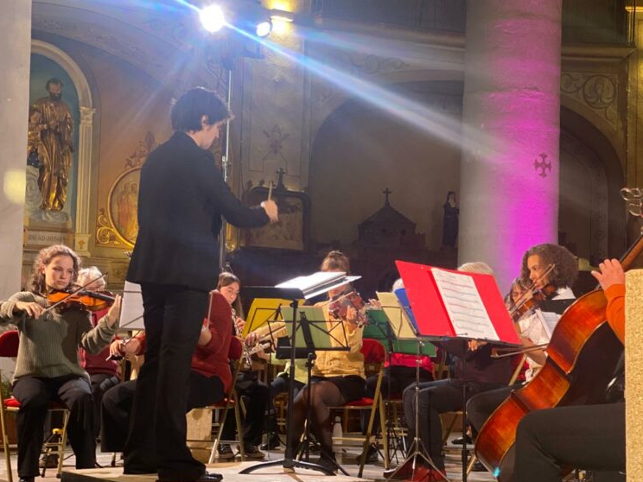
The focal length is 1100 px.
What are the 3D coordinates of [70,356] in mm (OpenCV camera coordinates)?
(-1331, 612, 5856)

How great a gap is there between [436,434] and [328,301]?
1.11m

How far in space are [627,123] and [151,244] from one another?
42.2 ft

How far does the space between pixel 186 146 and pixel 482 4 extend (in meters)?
6.78

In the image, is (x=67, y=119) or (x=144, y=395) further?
(x=67, y=119)

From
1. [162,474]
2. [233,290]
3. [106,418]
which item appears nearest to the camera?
[162,474]

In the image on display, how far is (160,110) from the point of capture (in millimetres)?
13569

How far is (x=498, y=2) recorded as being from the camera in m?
10.5

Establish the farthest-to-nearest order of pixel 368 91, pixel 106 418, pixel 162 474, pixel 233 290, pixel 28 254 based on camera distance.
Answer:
1. pixel 368 91
2. pixel 28 254
3. pixel 233 290
4. pixel 106 418
5. pixel 162 474

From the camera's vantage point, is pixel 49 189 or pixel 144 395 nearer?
pixel 144 395

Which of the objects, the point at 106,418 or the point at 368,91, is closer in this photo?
the point at 106,418

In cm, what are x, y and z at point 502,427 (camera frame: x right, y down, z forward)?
(60, 62, 361)

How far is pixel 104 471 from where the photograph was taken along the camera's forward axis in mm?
4682

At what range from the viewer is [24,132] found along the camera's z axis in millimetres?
7754

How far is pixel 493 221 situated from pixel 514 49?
5.44ft

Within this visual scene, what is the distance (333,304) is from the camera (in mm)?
6798

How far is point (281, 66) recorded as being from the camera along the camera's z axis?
1431cm

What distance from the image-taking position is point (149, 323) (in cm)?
446

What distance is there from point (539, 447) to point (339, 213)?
42.0ft

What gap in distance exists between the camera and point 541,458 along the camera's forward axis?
3.28 meters

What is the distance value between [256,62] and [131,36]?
5.30 feet

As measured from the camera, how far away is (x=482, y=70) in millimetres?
10617

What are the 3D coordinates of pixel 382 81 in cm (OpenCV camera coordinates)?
(87, -226, 1559)
